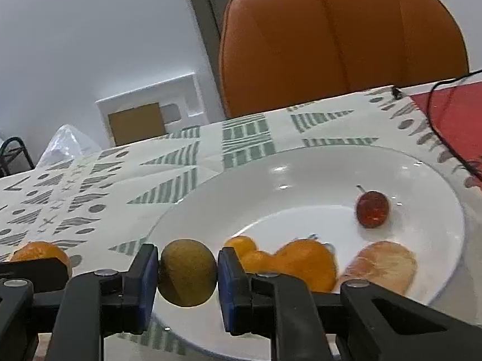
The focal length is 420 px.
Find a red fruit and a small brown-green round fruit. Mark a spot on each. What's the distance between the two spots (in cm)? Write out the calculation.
Red fruit: pixel (372, 208), depth ≈ 26.2 cm
Small brown-green round fruit: pixel (186, 278), depth ≈ 11.9 cm
Gap across the image ≈ 12.4 cm
Depth gap = 26.2 − 11.9 = 14.3 cm
Total distance = √(gap across the image² + depth gap²) = √(12.4² + 14.3²) = 18.9 cm
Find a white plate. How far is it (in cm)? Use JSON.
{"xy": [288, 196], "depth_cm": 31.9}
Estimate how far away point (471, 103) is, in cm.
39.2
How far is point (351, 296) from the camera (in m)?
0.083
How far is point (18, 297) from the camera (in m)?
0.081
